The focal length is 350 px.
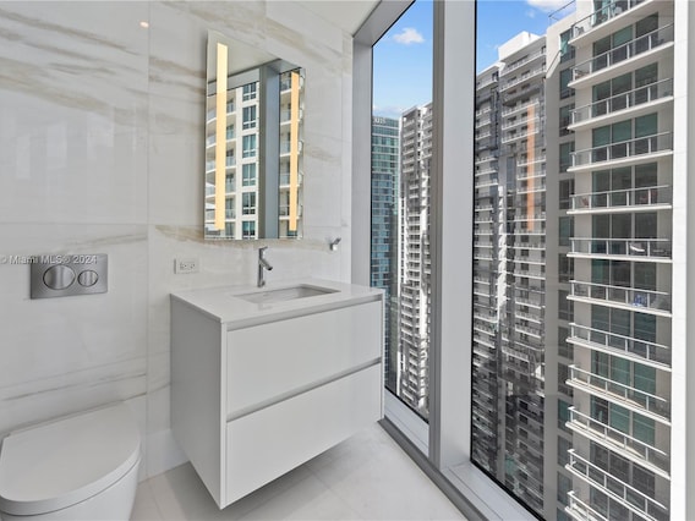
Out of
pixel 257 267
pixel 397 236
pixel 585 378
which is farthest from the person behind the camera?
pixel 397 236

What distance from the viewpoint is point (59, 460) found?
1053 millimetres

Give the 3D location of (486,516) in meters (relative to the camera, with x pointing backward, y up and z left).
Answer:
(-1.37, -0.98, -0.53)

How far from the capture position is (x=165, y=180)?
156 cm

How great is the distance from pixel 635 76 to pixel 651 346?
73 cm

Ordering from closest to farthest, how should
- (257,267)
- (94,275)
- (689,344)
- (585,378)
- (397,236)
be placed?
(689,344) → (585,378) → (94,275) → (257,267) → (397,236)

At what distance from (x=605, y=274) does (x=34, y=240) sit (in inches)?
76.6

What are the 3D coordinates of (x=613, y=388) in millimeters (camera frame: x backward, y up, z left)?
(-1060, -373, -773)

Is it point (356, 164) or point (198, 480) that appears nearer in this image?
point (198, 480)

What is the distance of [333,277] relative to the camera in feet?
7.40

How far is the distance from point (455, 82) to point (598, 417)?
4.65 feet

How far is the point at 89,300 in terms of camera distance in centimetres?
138

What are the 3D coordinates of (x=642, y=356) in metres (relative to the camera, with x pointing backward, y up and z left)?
(-0.97, -0.26, -0.79)

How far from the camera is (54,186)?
1.29 metres

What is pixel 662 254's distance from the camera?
3.01 ft

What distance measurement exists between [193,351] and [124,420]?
1.13 ft

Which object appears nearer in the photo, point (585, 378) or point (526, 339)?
point (585, 378)

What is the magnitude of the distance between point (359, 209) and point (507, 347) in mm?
1339

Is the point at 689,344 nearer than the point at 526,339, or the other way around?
the point at 689,344

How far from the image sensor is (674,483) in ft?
2.94

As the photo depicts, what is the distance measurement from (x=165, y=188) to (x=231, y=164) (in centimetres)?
34

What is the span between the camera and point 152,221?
60.0 inches

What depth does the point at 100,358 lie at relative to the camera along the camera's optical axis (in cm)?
141
